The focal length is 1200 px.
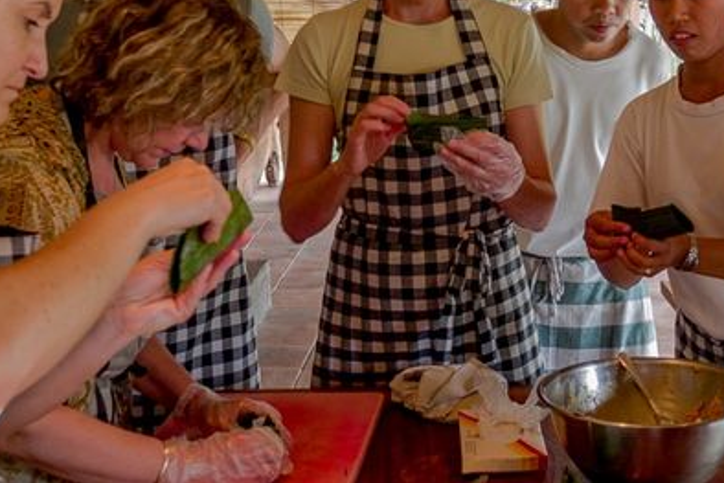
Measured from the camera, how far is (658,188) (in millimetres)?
2352

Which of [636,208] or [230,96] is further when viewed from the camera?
[636,208]

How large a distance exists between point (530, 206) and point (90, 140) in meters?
0.93

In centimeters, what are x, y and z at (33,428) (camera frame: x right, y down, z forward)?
(-42, 24, 160)

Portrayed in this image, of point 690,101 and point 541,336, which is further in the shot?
point 541,336

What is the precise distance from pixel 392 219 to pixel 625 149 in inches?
19.7

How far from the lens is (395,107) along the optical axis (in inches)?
85.9

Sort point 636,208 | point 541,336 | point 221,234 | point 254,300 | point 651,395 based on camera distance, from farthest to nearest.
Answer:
point 254,300, point 541,336, point 636,208, point 651,395, point 221,234

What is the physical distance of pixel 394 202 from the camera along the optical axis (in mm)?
2474

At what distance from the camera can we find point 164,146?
1790mm

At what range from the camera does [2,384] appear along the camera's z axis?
3.74 feet

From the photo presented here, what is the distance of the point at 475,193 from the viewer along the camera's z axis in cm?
242

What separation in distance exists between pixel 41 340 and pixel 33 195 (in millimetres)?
559

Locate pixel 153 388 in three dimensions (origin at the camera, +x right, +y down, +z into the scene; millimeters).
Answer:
(-357, 254, 2116)

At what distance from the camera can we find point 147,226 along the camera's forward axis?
1260 millimetres

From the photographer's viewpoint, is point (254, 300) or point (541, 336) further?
point (254, 300)

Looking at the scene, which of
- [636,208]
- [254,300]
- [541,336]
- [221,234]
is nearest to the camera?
[221,234]

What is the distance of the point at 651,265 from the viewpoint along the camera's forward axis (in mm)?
2116

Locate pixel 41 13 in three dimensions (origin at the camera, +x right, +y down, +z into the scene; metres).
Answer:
(-0.35, -0.25, 1.35)

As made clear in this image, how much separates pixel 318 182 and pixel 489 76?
1.36 feet

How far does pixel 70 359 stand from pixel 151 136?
392 millimetres

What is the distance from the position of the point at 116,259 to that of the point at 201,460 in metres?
0.56

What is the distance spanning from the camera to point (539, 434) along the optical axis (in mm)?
1868
